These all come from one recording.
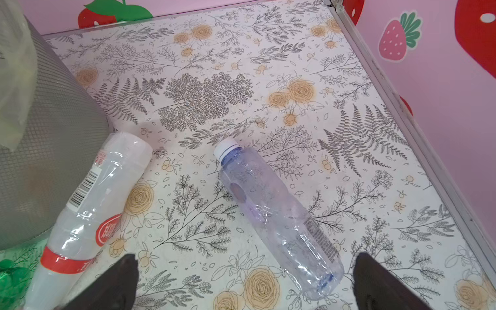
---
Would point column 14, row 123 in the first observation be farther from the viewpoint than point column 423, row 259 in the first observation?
no

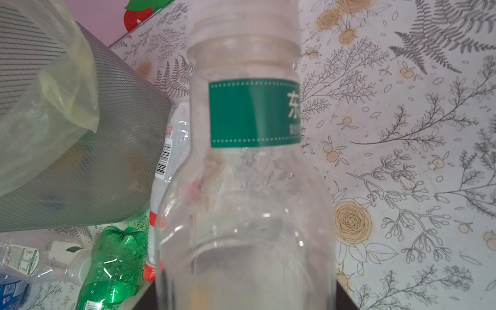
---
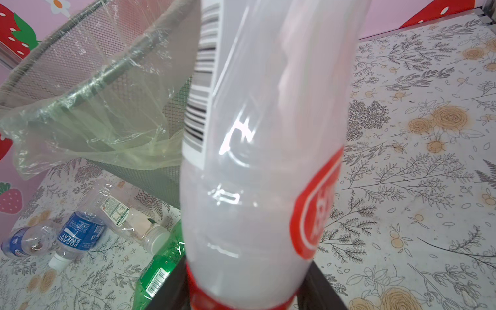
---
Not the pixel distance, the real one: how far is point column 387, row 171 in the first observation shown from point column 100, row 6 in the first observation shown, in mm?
577 millimetres

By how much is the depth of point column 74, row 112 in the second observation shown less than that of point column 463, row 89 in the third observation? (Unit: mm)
179 millimetres

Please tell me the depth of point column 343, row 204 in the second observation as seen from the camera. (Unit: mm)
238 millimetres

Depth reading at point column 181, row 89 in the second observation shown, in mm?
363 millimetres

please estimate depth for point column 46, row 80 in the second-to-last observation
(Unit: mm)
152 millimetres

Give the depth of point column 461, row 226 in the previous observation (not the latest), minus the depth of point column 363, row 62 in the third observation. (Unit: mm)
-255 millimetres

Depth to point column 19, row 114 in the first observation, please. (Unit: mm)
163 millimetres

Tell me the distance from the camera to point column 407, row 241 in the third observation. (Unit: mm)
283 millimetres

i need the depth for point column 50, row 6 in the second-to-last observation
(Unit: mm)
168 millimetres

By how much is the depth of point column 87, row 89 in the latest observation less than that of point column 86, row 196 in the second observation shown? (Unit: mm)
71 millimetres

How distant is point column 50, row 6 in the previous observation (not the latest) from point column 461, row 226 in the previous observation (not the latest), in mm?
385 millimetres

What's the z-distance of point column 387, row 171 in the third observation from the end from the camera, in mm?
301 millimetres

